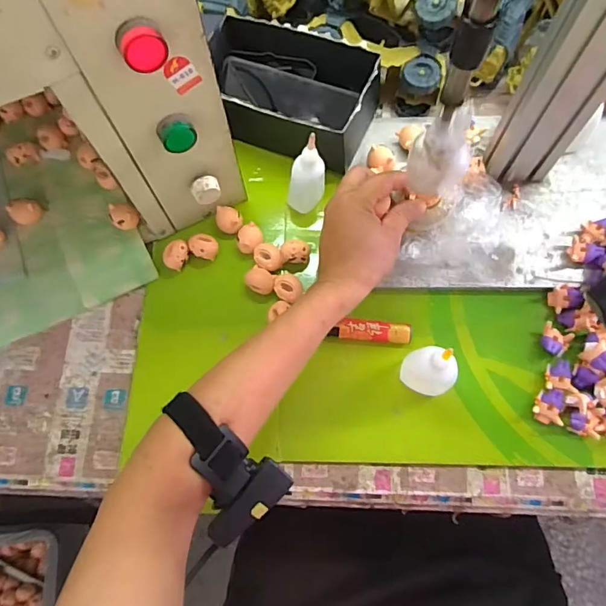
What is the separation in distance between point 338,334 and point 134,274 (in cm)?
21.8

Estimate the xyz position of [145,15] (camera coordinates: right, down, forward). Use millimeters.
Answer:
(-95, -173, 282)

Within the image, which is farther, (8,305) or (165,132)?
(8,305)

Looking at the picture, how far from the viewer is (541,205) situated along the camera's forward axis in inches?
19.34

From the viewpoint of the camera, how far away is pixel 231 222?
0.483 meters

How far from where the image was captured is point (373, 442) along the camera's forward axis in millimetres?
438

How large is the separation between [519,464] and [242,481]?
0.806ft

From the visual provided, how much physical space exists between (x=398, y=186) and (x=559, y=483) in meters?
0.298

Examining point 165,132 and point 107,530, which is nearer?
point 107,530

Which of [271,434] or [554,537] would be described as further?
[554,537]

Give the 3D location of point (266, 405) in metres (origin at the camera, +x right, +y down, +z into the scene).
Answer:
(-0.028, 0.079, 0.360)

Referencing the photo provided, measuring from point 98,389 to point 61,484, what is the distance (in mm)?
89

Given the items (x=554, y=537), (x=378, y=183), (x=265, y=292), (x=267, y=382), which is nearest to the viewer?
(x=267, y=382)

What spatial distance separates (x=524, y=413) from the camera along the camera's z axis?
0.427 metres

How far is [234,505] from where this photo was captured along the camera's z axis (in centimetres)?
34.5

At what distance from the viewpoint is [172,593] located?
11.19 inches

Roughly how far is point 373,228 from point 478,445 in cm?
21.8

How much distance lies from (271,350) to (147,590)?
0.170 meters

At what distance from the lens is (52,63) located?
0.932 feet

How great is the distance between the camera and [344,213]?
0.402m

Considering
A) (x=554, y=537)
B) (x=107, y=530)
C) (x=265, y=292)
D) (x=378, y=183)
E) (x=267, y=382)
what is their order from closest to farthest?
1. (x=107, y=530)
2. (x=267, y=382)
3. (x=378, y=183)
4. (x=265, y=292)
5. (x=554, y=537)

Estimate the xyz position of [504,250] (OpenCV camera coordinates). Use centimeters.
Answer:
(20.3, -5.3, 47.3)

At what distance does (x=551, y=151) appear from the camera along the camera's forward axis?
45.2 centimetres
